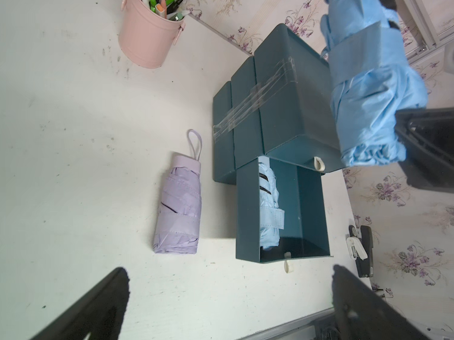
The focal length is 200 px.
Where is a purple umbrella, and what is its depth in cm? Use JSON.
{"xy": [175, 239], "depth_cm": 31.2}
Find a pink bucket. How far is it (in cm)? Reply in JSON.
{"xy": [147, 36], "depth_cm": 36.4}
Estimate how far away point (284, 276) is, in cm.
47.0
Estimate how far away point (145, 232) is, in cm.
32.5
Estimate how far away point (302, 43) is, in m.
0.36
